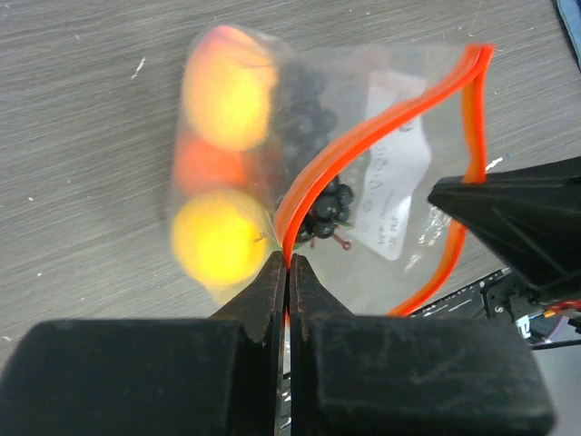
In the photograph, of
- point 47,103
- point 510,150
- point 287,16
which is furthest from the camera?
point 510,150

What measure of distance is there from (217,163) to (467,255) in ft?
1.176

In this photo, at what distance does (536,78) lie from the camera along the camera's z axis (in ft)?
1.577

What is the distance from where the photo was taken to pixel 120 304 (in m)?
0.368

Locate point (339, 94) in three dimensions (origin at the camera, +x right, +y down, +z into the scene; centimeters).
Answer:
(5.3, -13.7, 39.1)

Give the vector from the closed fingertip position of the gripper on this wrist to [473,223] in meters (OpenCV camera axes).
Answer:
(0.111, -0.014, 0.061)

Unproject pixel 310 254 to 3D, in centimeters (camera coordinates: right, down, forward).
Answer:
(2.3, 4.1, 41.4)

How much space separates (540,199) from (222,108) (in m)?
0.288

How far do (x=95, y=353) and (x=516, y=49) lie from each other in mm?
584

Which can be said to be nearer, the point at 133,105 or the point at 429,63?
the point at 133,105

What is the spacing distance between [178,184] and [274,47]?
17.6 cm

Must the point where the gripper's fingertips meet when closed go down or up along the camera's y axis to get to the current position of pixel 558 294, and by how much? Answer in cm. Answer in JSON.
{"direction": "down", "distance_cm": 2.2}

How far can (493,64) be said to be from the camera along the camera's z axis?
0.457 m

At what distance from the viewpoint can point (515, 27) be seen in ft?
1.504

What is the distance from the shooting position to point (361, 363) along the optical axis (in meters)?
0.032

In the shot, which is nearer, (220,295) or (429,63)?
(220,295)

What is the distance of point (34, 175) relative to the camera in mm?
330

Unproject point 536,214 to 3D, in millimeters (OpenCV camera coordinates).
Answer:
(124, -2, 177)

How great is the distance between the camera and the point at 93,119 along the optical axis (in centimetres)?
33.7

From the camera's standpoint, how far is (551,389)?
0.580 m

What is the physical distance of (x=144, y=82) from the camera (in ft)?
1.131

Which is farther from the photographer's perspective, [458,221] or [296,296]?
[458,221]

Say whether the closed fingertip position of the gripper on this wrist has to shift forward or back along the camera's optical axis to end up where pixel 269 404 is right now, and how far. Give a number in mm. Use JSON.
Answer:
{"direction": "back", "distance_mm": 83}

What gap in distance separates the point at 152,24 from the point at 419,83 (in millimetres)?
293

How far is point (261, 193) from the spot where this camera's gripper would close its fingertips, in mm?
224

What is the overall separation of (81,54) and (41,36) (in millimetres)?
33

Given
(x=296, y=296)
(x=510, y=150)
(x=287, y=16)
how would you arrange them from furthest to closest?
(x=510, y=150), (x=287, y=16), (x=296, y=296)
